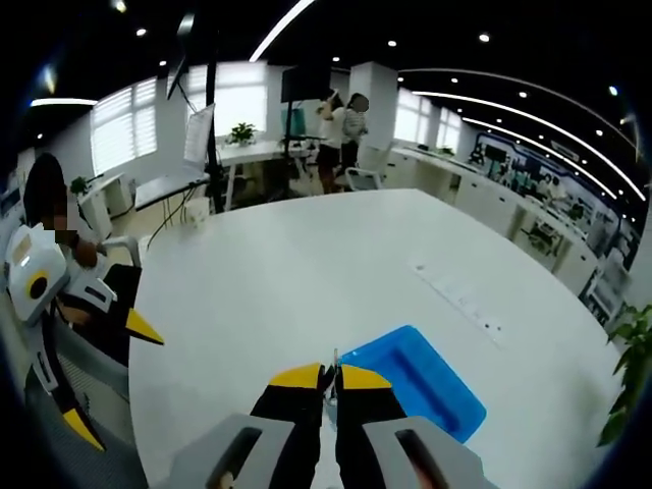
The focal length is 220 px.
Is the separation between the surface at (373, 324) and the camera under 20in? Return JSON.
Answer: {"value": true}
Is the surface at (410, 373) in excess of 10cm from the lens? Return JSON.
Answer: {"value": true}
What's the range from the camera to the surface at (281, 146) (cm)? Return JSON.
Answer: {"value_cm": 214.9}
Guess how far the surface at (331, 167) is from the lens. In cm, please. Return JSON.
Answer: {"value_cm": 212.8}
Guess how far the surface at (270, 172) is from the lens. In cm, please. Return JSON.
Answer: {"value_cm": 246.1}
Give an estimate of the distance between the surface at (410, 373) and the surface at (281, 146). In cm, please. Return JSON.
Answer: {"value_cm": 245.9}
